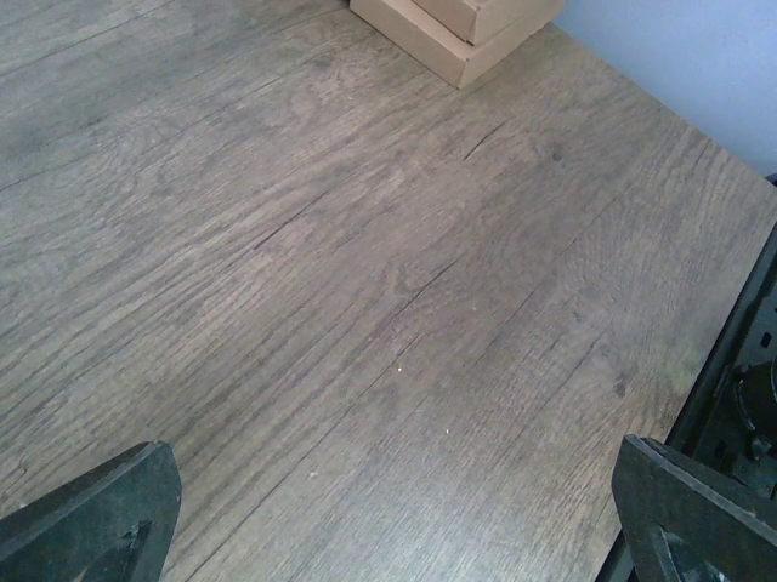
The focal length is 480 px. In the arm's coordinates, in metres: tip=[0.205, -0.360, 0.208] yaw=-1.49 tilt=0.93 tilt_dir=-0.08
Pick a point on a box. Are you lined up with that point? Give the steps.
Box: pixel (459, 61)
Spot straight below the gripper: (323, 513)
Offset right in the picture ≈ 0.093 m
Offset up in the picture ≈ 0.360 m
Picture right, in the arm's axes = (cos(yaw), sin(yaw)) = (cos(-1.49), sin(-1.49)) = (0.081, -0.997)
Picture up, in the arm's axes = (-sin(yaw), cos(yaw)) = (0.997, 0.081)
Move = offset right * picture right + offset up * picture up = 0.093 * (0.081, -0.997) + 0.360 * (0.997, 0.081) = (0.366, -0.064) m
Target = tip + move = (0.205, -0.360) + (0.366, -0.064) = (0.571, -0.424) m
Length of the move = sqrt(0.366^2 + (-0.064)^2) = 0.372 m
Lined up (within 0.02 m)? 0.372 >= 0.02, so no
